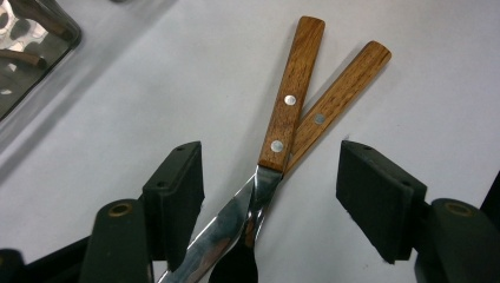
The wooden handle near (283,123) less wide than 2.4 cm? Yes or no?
yes
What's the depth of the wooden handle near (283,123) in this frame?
about 12.9 cm
